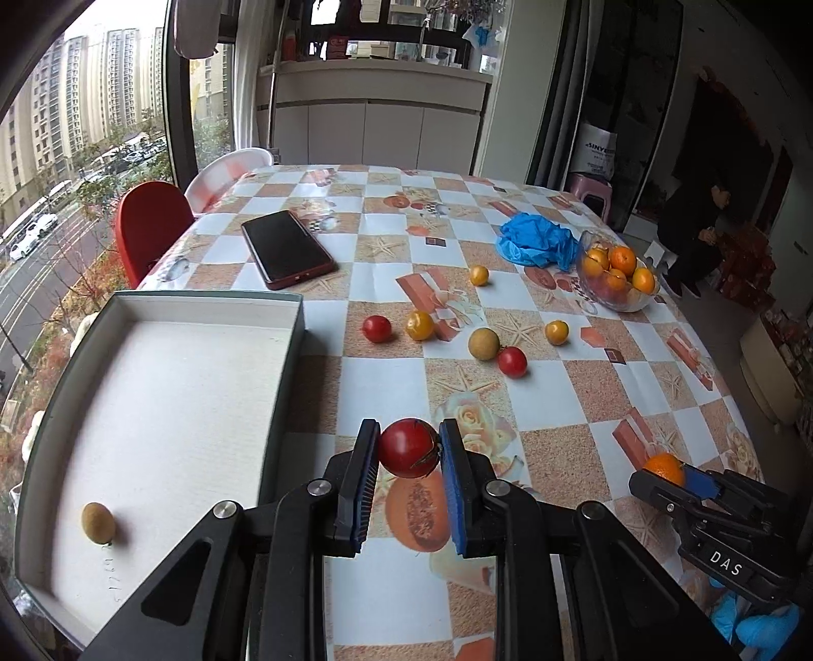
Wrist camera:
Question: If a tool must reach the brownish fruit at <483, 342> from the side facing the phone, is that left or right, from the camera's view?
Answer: left

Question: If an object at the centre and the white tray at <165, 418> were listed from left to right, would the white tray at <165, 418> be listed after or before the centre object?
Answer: before

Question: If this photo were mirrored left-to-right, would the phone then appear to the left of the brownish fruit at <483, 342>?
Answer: no

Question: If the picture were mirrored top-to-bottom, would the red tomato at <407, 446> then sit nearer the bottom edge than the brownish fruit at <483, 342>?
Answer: no

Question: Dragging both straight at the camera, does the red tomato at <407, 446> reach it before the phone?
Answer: yes

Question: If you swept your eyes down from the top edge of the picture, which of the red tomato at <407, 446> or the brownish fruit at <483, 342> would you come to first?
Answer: the brownish fruit

